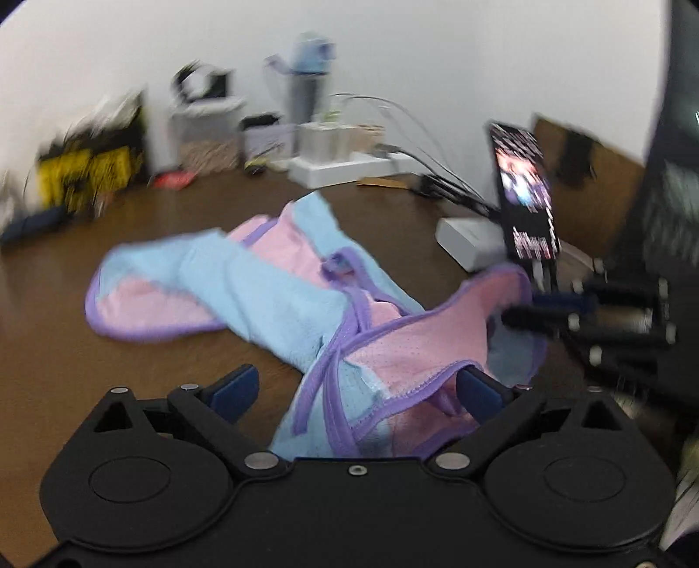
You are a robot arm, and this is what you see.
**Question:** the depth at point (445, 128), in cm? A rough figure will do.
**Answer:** 85

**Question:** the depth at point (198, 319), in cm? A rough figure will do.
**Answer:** 22

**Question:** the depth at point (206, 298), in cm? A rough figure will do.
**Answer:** 23

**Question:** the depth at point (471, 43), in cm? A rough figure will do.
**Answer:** 72

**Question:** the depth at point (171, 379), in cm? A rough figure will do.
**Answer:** 18

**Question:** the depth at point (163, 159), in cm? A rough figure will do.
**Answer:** 47

